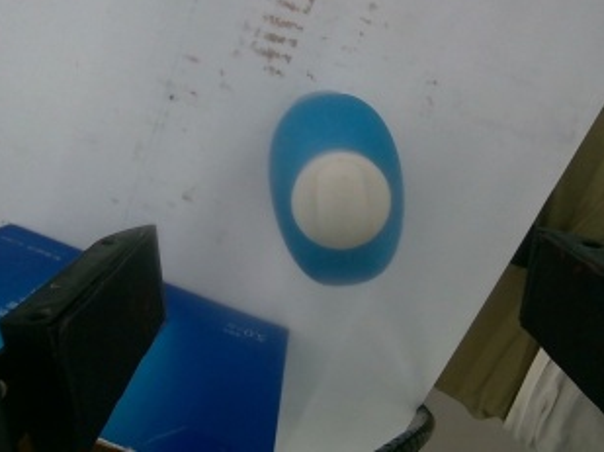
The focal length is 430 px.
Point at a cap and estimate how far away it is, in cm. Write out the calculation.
Pixel: (339, 200)
Edges: (341, 151), (341, 249)
Span in pixels = 249 - 151 = 98 px
Real span ≈ 3.2 cm
Distance from the camera = focal length · real span / span in pixels = 430 · 3.2 / 98 = 14.0 cm
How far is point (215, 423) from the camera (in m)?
0.238
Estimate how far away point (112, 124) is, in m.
0.322
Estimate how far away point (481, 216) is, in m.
0.336
